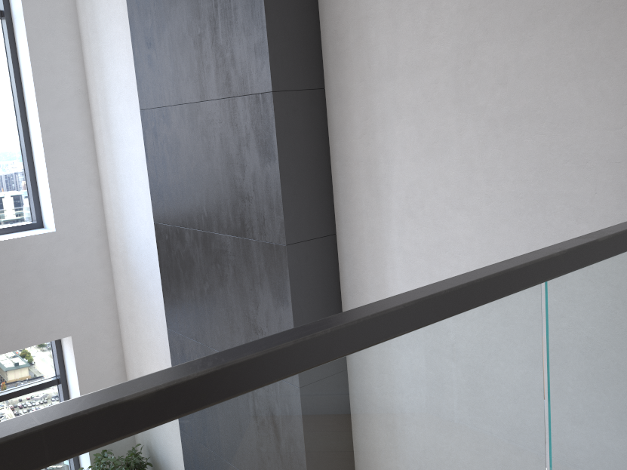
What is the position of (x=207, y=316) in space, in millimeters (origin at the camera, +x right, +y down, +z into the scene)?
(-644, 493, 4040)

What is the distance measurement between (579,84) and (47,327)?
16.1 ft

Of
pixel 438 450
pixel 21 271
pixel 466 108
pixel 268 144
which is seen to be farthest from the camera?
pixel 21 271

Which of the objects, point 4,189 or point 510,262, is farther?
point 4,189

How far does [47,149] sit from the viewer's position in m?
5.63

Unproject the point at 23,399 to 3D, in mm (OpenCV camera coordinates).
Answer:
(-2687, 1521, 6151)

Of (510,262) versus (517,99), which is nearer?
(510,262)

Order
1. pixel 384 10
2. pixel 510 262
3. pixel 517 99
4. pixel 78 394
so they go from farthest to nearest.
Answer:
1. pixel 78 394
2. pixel 384 10
3. pixel 517 99
4. pixel 510 262

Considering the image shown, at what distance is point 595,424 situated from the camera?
151 cm

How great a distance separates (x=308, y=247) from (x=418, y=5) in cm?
125

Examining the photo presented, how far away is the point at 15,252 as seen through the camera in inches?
218

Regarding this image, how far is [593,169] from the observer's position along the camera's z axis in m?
2.29

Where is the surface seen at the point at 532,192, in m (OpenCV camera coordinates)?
(0.81, -0.16, 2.49)

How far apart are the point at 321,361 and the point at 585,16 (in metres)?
1.78

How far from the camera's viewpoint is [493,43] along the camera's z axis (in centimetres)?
251

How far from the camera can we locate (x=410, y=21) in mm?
2802

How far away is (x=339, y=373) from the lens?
1.02m

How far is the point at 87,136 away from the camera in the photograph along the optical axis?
583 centimetres

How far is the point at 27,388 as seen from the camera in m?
6.11

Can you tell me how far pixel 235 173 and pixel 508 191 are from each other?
4.89ft

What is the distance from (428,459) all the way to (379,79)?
7.00 ft

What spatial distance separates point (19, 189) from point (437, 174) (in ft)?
14.6

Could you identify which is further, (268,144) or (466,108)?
(268,144)
